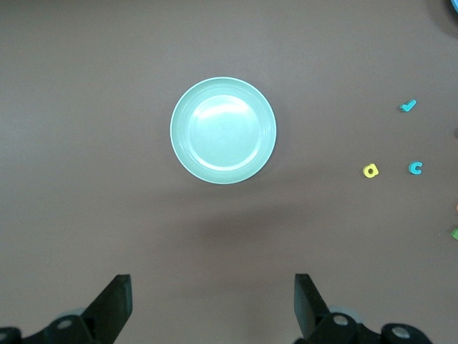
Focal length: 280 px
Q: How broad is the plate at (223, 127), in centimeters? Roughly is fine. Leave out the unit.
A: 20
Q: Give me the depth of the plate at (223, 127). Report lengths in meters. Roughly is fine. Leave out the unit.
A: 0.53
